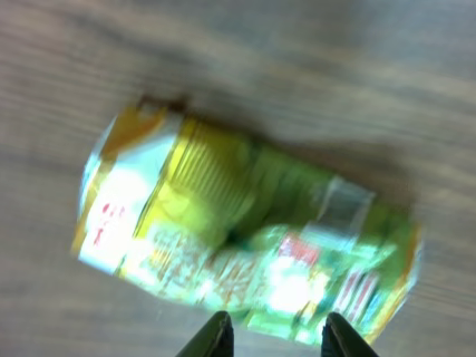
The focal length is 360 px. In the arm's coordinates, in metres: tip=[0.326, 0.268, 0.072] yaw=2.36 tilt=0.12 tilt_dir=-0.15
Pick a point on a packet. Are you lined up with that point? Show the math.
Packet: at (220, 222)
Spot straight below the gripper: (288, 231)
Gap right in the picture ≈ -0.025 m
Gap up in the picture ≈ 0.003 m
Picture right, in the arm's axes = (cos(yaw), sin(yaw)) = (cos(2.36), sin(2.36)) = (-0.710, 0.704)
Picture up, in the arm's axes = (-sin(yaw), cos(yaw)) = (-0.704, -0.710)
Move = gap right × picture right + gap up × picture up = -0.025 × (-0.710, 0.704) + 0.003 × (-0.704, -0.710) = (0.016, -0.020) m
Target = tip + move = (0.326, 0.268) + (0.016, -0.020) = (0.342, 0.248) m
Length of the move = √(0.016² + (-0.020)²) = 0.026 m
Lined up (within 0.02 m)? 0.026 ≥ 0.02, so no
